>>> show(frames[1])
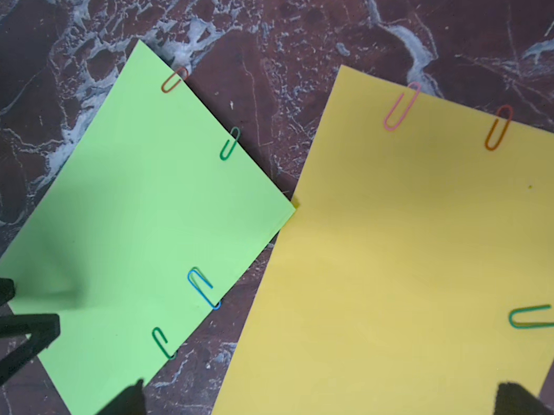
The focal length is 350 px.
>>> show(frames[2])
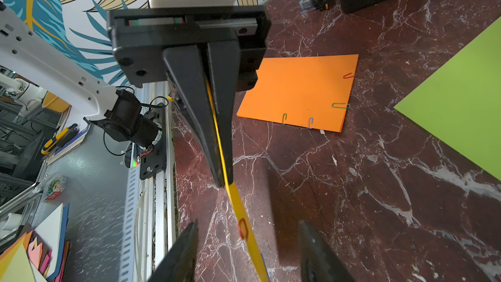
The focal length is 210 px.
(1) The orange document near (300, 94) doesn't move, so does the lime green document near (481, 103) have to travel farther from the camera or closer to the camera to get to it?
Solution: farther
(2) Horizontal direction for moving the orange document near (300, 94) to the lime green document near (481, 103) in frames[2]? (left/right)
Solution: right
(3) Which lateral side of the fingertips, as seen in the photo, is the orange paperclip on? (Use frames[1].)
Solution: left
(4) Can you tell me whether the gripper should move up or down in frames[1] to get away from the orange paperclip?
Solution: down
